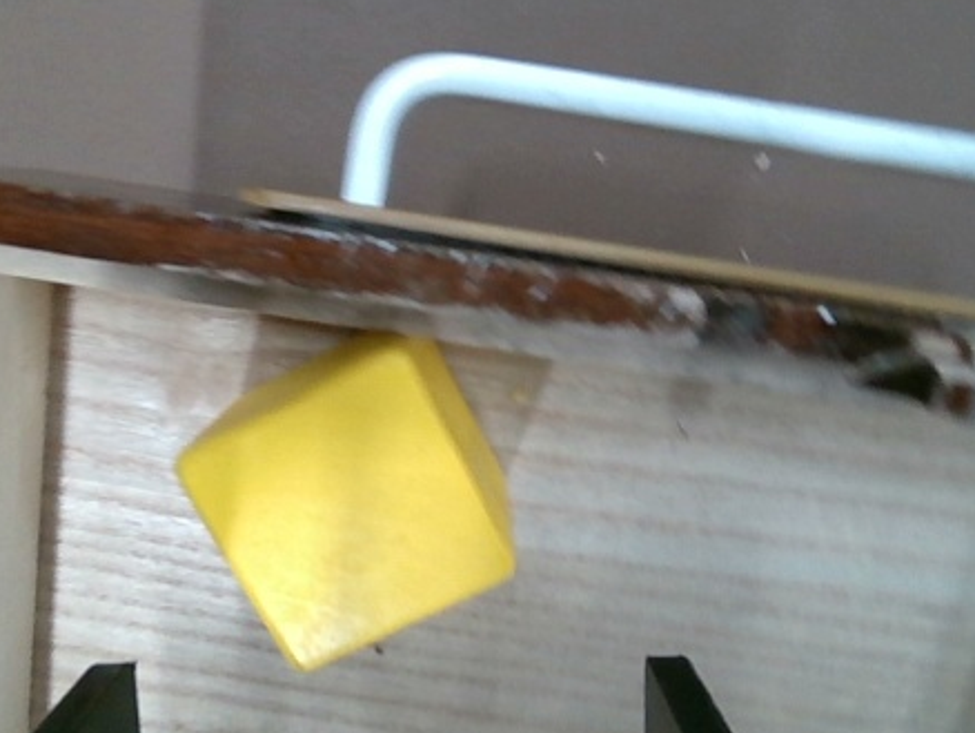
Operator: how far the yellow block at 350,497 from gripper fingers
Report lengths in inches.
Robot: 1.4
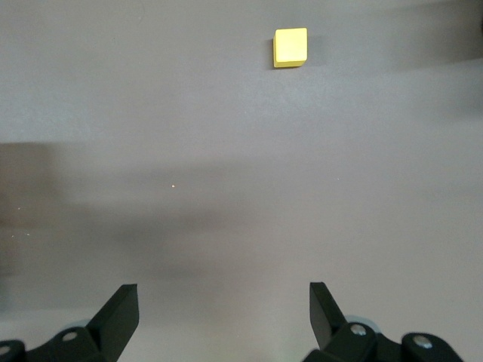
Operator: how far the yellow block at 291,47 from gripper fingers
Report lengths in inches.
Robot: 16.4
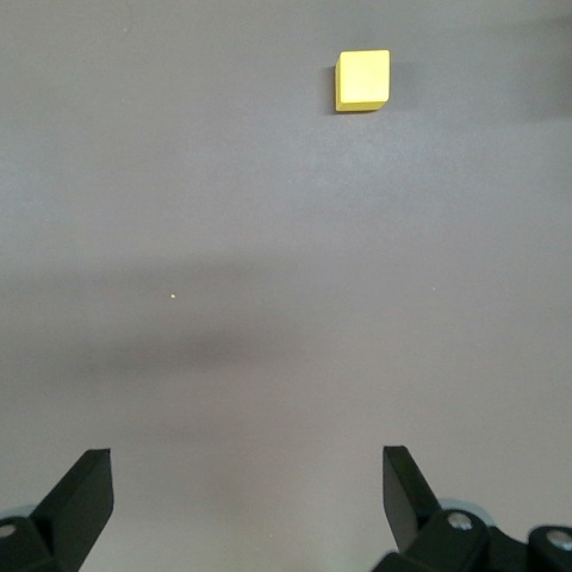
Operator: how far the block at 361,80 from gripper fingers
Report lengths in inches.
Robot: 16.3
